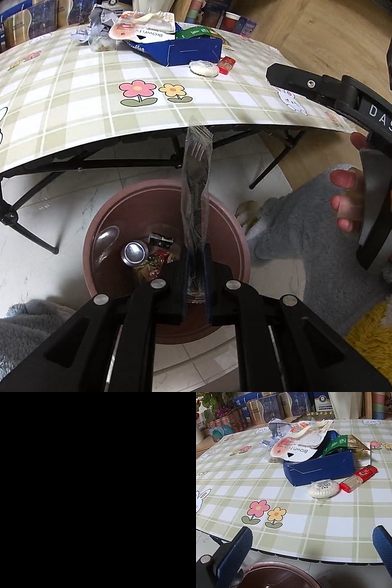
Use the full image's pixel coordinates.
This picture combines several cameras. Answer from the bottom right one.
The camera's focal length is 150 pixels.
### Is the checked table at (362, 525) farther from the camera than the blue box at (320, 468), or is it the other way around?
A) the blue box B) the checked table
A

### How long is the white round packet at (323, 489) in actual size?
A) 2.0 inches B) 1.1 inches
A

### Camera distance of the white round packet at (323, 489)?
A) 9.3 inches B) 14.9 inches
A

